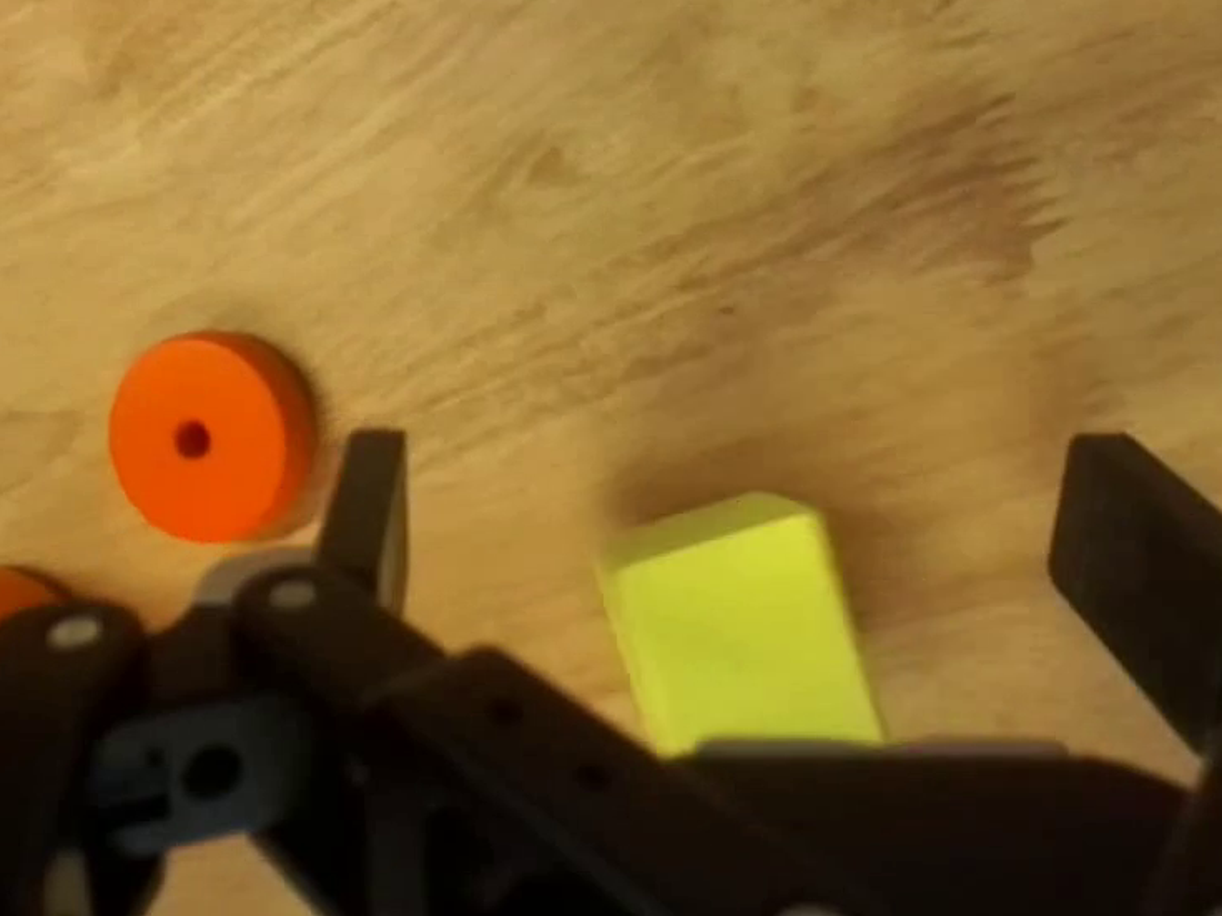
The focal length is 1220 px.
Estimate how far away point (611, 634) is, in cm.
19.8
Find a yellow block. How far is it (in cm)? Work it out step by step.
Location: (745, 645)
Endpoints: (627, 669), (848, 608)
Size in pixels = √((848 - 627)² + (669 - 608)²) = 229 px
Actual size ≈ 3.0 cm
Distance from the camera = focal length × actual size / size in pixels = 1220 × 3.0 / 229 = 16.0 cm
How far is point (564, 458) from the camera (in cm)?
19.8
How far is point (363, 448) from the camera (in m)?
0.147
